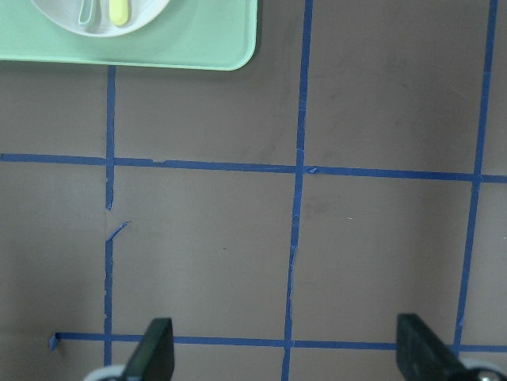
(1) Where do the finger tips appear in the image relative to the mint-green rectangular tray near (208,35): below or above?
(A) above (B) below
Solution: B
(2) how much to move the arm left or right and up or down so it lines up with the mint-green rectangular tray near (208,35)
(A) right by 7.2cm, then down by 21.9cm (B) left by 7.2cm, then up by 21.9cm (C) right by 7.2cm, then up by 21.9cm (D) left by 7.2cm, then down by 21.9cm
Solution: B
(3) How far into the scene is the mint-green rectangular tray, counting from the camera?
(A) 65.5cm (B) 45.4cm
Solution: B
